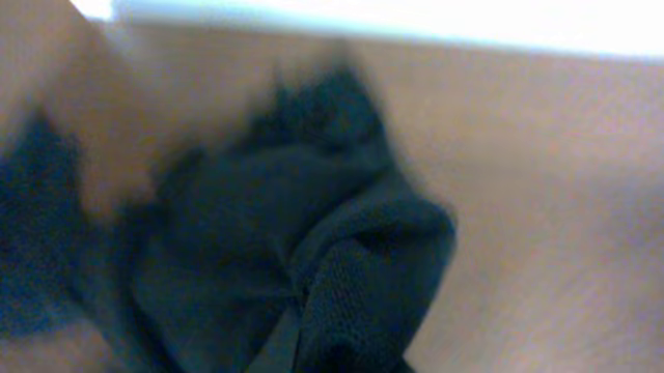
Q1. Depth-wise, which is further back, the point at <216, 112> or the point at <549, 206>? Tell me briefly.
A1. the point at <216, 112>

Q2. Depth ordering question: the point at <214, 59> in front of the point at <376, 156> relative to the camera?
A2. no

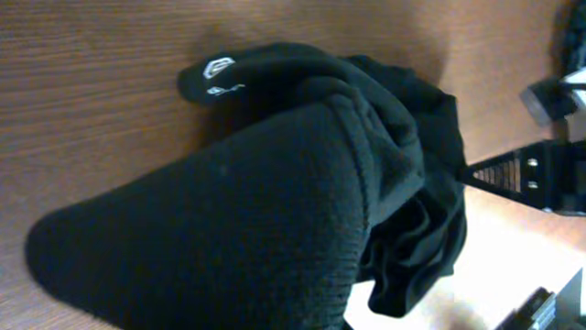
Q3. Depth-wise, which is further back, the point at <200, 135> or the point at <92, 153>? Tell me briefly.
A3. the point at <200, 135>

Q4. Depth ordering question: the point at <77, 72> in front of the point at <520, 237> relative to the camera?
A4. yes

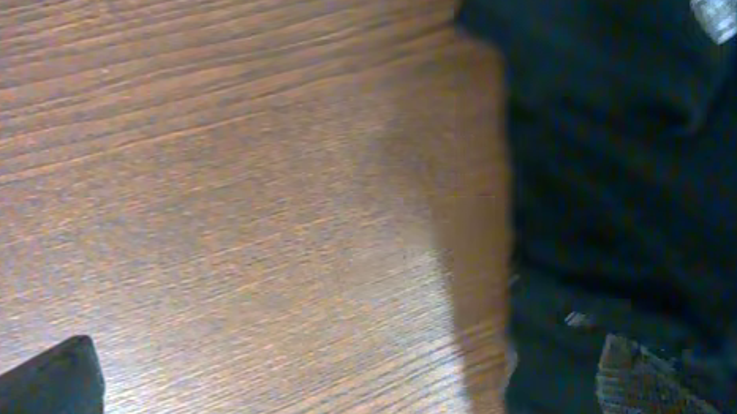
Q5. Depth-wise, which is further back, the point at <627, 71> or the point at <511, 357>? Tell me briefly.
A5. the point at <511, 357>

